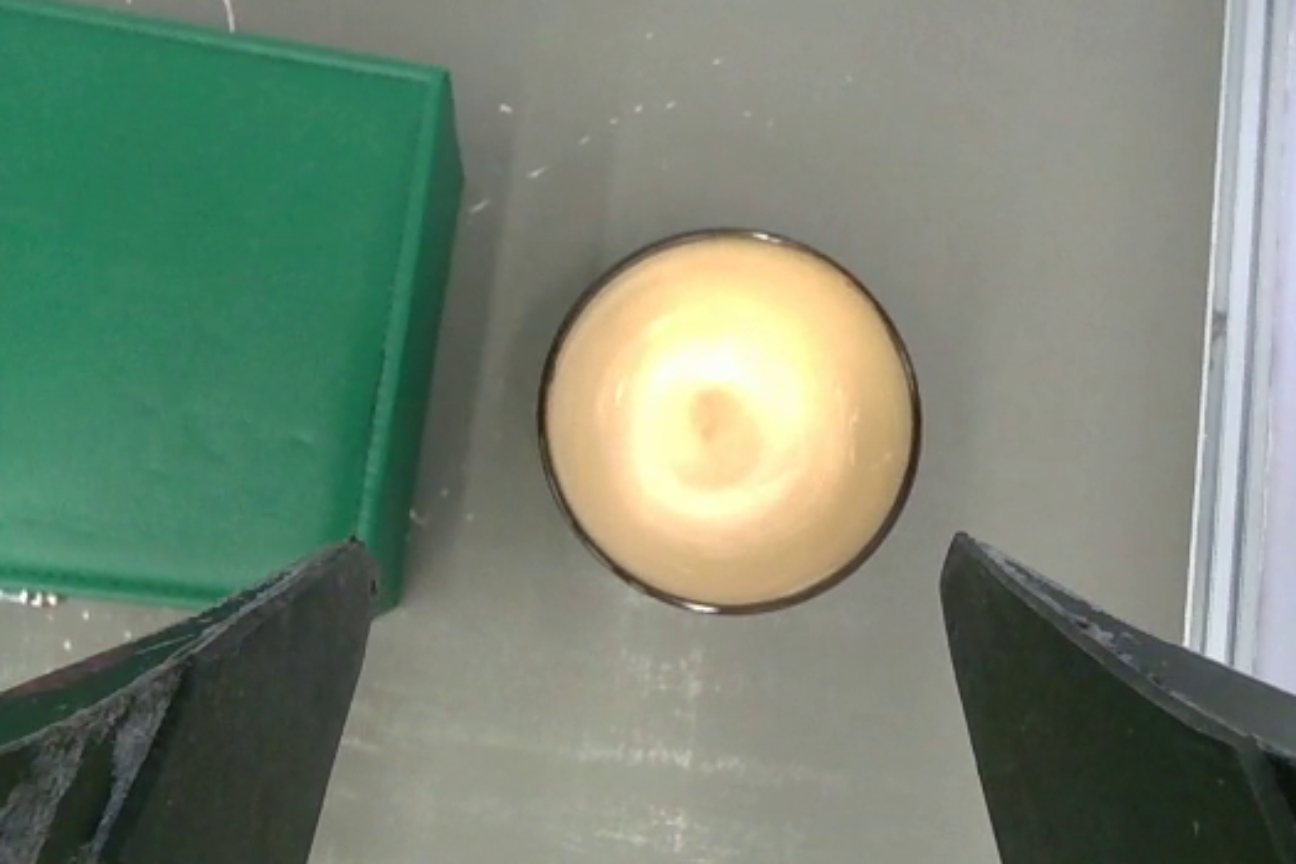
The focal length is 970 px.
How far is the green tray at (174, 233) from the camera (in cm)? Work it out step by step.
Real size: about 16.7 cm
Opposite edges: (121, 596), (182, 26)
Size in the image = sqrt((182 - 121)^2 + (596 - 26)^2) = 573 px
Distance from the camera = focal length * real size / size in the image = 970 * 16.7 / 573 = 28.3 cm
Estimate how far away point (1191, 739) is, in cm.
8.0
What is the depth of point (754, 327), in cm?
35.8
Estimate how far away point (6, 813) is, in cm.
6.6
